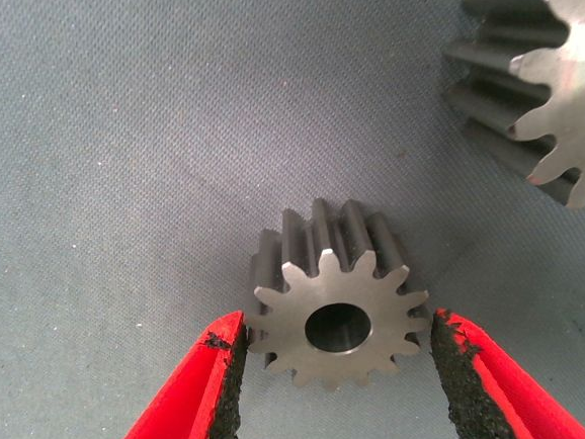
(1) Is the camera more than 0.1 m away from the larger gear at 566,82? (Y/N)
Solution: N
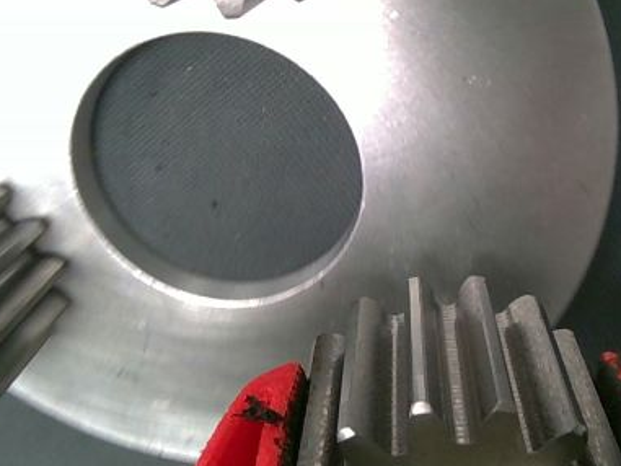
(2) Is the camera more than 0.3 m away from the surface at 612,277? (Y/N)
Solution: N
